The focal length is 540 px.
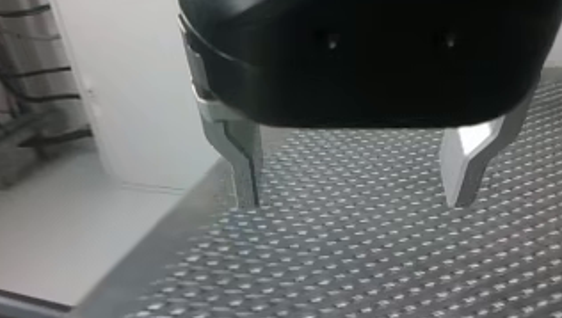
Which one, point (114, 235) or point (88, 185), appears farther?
point (88, 185)

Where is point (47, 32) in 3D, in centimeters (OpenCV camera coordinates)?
(-84.6, -45.7, 203.9)

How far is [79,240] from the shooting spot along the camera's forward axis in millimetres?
1700

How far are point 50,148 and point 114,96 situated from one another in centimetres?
73.4

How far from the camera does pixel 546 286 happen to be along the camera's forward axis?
39.3 centimetres

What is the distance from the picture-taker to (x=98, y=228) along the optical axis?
1.747m

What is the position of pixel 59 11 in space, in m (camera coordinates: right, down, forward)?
(-0.656, -0.438, 1.669)

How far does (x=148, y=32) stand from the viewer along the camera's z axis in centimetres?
157.8

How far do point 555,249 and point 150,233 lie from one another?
35.7cm

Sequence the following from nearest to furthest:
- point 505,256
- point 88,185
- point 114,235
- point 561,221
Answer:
point 505,256
point 561,221
point 114,235
point 88,185

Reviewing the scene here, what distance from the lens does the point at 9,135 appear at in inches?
83.18

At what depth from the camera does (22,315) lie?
47.2 centimetres

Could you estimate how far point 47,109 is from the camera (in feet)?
7.298

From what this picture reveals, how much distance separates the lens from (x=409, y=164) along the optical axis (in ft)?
1.901

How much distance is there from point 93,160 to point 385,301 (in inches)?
76.65

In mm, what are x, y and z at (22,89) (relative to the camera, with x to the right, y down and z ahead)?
(-1024, -274, 2228)

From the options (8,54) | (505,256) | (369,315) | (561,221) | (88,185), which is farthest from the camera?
(8,54)

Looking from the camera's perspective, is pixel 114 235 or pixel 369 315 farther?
pixel 114 235

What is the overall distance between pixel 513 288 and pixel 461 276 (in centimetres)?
3.8

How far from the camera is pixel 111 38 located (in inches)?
64.48

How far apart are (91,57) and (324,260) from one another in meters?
1.447

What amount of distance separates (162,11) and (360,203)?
1.174m

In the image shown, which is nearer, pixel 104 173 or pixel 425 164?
pixel 425 164
